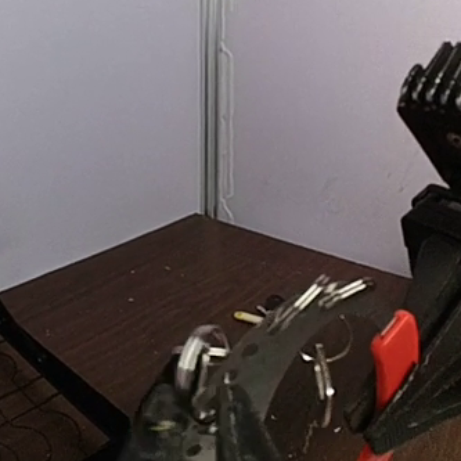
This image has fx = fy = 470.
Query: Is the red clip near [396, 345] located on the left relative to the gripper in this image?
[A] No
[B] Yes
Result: A
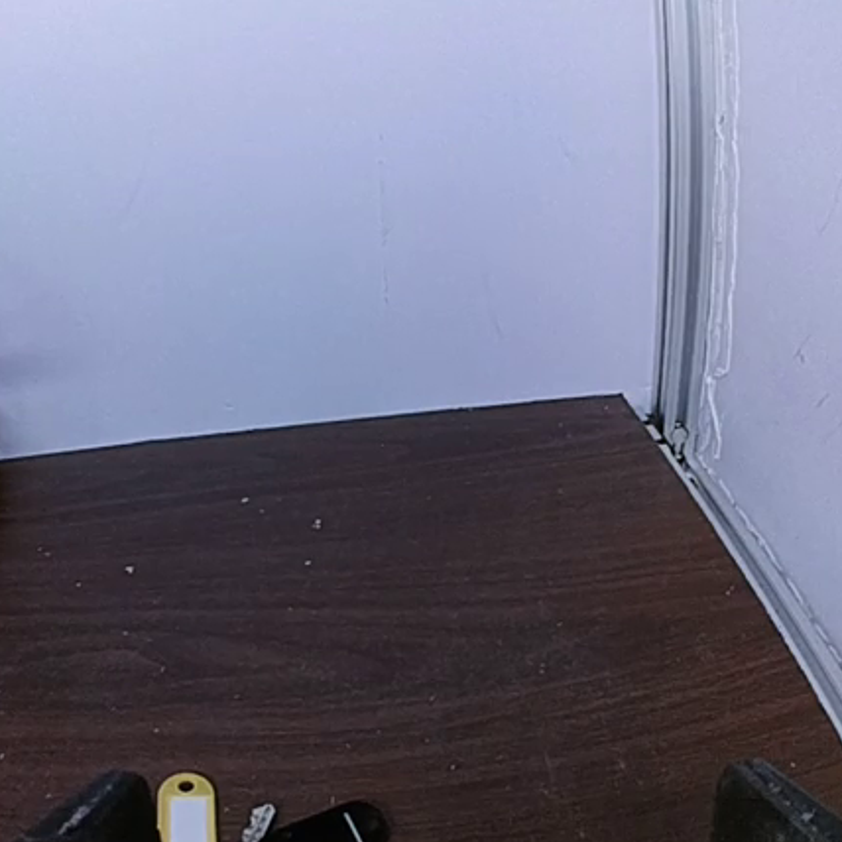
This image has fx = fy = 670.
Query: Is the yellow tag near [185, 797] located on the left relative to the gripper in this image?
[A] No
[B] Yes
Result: B
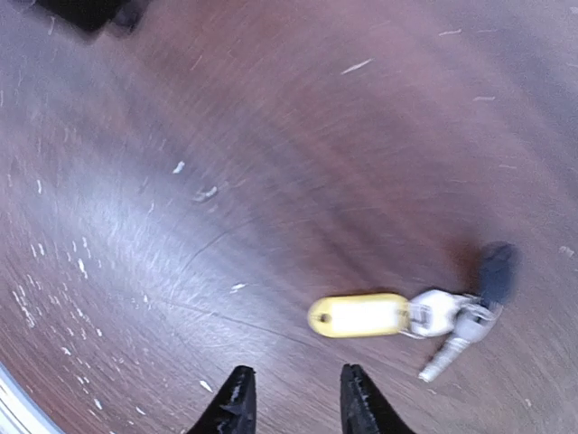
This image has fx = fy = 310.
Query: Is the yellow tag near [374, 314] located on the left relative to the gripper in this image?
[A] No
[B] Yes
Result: A
